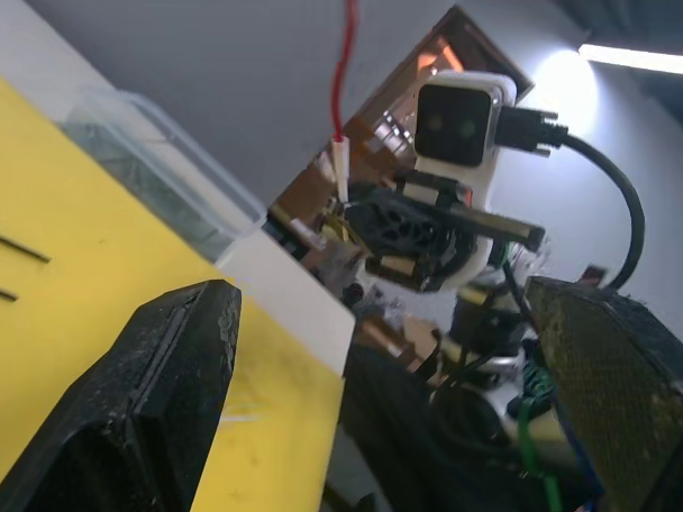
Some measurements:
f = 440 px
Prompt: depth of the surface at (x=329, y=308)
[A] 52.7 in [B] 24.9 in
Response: B

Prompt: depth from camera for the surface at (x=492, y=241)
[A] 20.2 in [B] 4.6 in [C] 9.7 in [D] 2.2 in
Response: C

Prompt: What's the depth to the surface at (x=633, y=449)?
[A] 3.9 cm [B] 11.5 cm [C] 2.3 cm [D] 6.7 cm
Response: D

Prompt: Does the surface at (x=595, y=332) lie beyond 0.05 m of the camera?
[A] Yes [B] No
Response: A

